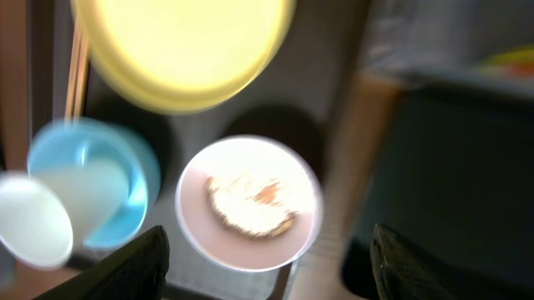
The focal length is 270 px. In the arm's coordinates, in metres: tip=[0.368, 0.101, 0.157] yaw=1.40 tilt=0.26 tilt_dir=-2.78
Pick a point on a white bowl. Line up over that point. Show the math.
White bowl: at (242, 151)
Where the gripper would land: (287, 156)
Error right in the image: about -0.043 m
Error up in the image: about 0.001 m
Image right, in the arm's axes = (cos(yaw), sin(yaw)) = (cos(1.40), sin(1.40)) = (0.170, 0.985)
Image up, in the arm's axes = (-sin(yaw), cos(yaw)) = (-0.985, 0.170)
Move = error right * image right + error up * image up = -0.043 * (0.170, 0.985) + 0.001 * (-0.985, 0.170) = (-0.008, -0.042) m
Goal = tip + move = (0.368, 0.101) + (-0.008, -0.042) = (0.360, 0.059) m
Distance to move = sqrt((-0.008)^2 + (-0.042)^2) = 0.043 m
Already lined up (within 0.02 m)? 0.043 >= 0.02, so no
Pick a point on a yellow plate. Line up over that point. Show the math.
Yellow plate: at (182, 50)
Where the gripper would land: (287, 156)
Error right in the image: about -0.098 m
Error up in the image: about 0.091 m
Image right, in the arm's axes = (cos(yaw), sin(yaw)) = (cos(1.40), sin(1.40)) = (0.170, 0.985)
Image up, in the arm's axes = (-sin(yaw), cos(yaw)) = (-0.985, 0.170)
Move = error right * image right + error up * image up = -0.098 * (0.170, 0.985) + 0.091 * (-0.985, 0.170) = (-0.106, -0.081) m
Goal = tip + move = (0.368, 0.101) + (-0.106, -0.081) = (0.262, 0.020) m
Distance to move = sqrt((-0.106)^2 + (-0.081)^2) = 0.133 m
Already lined up (within 0.02 m)? 0.133 >= 0.02, so no
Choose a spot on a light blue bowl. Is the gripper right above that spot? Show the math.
Light blue bowl: at (77, 142)
Where the gripper would land: (287, 156)
Error right in the image: about -0.197 m
Error up in the image: about 0.008 m
Image right, in the arm's axes = (cos(yaw), sin(yaw)) = (cos(1.40), sin(1.40)) = (0.170, 0.985)
Image up, in the arm's axes = (-sin(yaw), cos(yaw)) = (-0.985, 0.170)
Move = error right * image right + error up * image up = -0.197 * (0.170, 0.985) + 0.008 * (-0.985, 0.170) = (-0.041, -0.193) m
Goal = tip + move = (0.368, 0.101) + (-0.041, -0.193) = (0.327, -0.092) m
Distance to move = sqrt((-0.041)^2 + (-0.193)^2) = 0.197 m
Lined up (within 0.02 m)? 0.197 >= 0.02, so no
